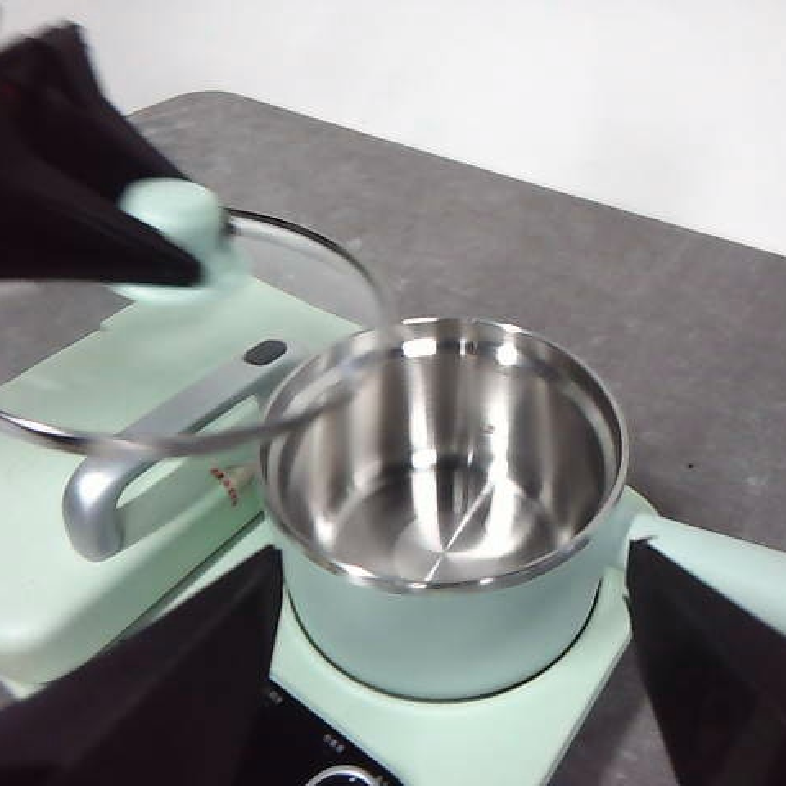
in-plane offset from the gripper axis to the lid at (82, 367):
Left 0.21m, then down 0.07m.
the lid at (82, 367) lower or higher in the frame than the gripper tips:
Higher.
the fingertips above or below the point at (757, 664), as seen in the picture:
Above.
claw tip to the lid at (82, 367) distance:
0.37m.
